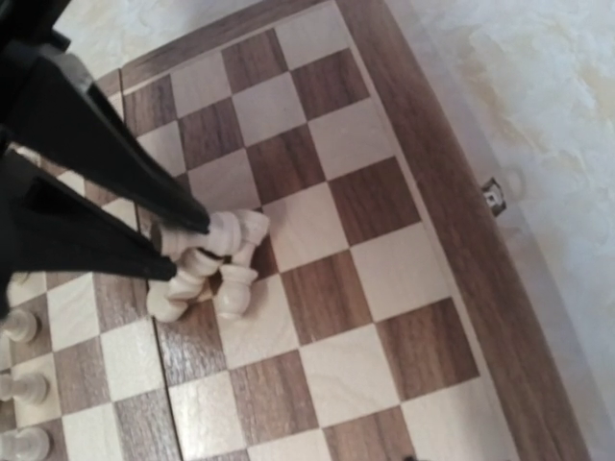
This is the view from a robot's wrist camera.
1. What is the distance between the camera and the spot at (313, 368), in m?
0.178 metres.
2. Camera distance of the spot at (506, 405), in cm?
15.6 centimetres.
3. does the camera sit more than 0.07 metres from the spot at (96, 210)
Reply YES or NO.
YES.
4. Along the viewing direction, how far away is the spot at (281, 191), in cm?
20.5 centimetres.
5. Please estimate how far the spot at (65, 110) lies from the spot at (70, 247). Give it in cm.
4.3 centimetres.
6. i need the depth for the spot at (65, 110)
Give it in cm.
11.9 centimetres.
